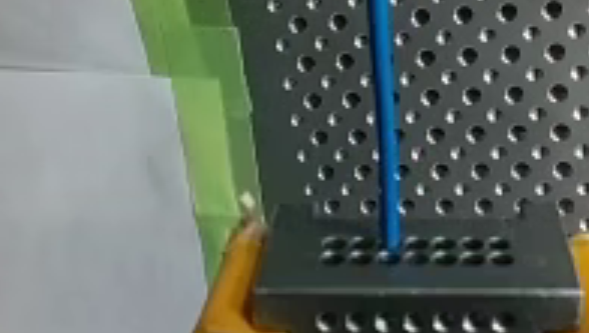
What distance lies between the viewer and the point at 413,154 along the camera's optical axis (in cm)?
44.6

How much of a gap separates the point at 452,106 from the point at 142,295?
0.763ft

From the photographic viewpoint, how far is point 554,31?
1.285 ft

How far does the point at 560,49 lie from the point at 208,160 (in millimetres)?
193

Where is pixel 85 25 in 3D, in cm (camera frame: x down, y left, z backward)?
(-7.2, 10.5, -47.2)

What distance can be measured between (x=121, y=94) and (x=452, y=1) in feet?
0.605

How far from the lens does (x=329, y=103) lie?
445mm

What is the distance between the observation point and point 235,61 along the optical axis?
0.452 metres

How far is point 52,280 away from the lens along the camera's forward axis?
0.578 m

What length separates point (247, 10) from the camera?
0.437 m

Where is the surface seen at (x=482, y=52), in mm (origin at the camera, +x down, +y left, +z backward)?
(-52, -86, -408)

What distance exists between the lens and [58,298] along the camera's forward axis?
23.01 inches

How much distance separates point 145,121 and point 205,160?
0.037 m

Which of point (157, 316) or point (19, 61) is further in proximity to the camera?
point (157, 316)

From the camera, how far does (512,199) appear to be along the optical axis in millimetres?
439

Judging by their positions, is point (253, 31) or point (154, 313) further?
point (154, 313)

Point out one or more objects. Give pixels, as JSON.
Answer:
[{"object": "perforated connector", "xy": [416, 268]}]

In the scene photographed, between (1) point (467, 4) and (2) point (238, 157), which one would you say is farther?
(2) point (238, 157)
